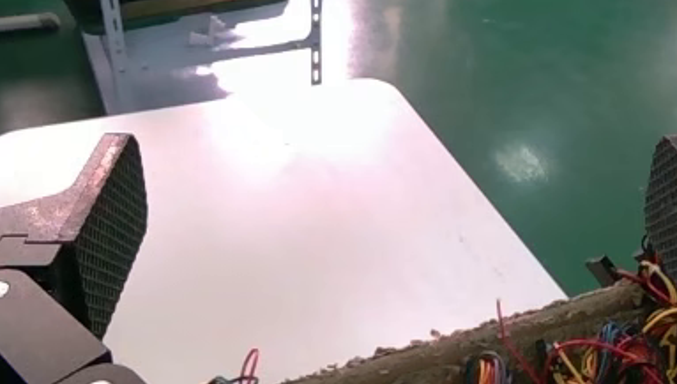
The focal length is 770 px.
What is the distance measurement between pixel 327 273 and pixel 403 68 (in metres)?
1.61

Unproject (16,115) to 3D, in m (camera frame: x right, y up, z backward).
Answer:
(-0.801, 0.191, -1.911)

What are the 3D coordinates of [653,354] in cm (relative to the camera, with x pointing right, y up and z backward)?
(16.7, -8.6, -41.9)

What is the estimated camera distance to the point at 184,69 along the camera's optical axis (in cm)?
179.0

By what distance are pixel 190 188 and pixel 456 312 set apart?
10.20 inches

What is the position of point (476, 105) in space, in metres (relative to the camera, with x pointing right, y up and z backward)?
(0.364, 0.231, -2.027)

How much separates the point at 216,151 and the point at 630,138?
1.46m

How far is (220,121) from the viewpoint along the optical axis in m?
0.77

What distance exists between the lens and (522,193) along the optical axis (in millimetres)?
1750

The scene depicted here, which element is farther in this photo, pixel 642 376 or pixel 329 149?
pixel 329 149

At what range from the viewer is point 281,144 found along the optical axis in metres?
0.74

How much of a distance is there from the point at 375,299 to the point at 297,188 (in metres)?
0.14

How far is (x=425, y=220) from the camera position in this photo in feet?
2.16

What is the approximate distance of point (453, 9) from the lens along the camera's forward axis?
8.052ft

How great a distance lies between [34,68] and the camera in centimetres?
209.3

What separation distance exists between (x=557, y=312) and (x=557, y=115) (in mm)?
1638

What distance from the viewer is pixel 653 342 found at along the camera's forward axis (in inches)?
16.61

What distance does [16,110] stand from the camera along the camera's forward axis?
1929 mm

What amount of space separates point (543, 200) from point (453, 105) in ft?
1.35
